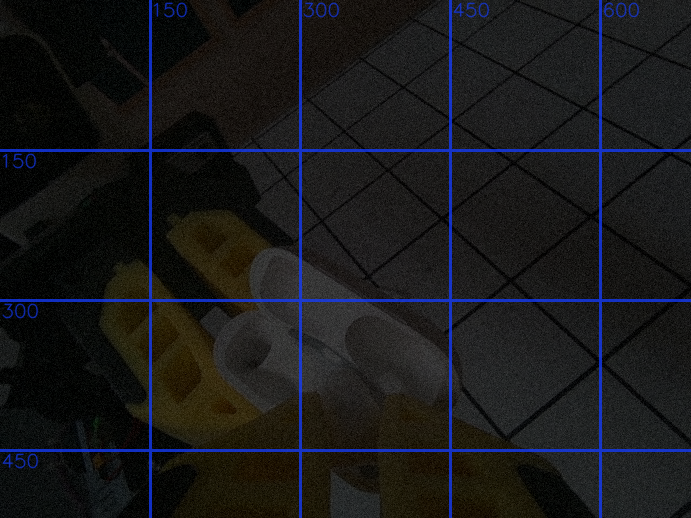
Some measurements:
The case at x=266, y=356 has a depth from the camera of 116 mm.
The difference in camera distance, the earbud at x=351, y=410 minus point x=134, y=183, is -47 mm.
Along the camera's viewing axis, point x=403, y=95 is 565 mm out.
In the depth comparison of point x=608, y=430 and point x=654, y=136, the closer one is point x=608, y=430.
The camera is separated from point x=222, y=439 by 71 mm.
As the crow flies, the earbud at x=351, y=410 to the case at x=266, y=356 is 35 mm.
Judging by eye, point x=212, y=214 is 131 mm from the camera.
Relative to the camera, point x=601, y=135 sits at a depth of 441 mm.
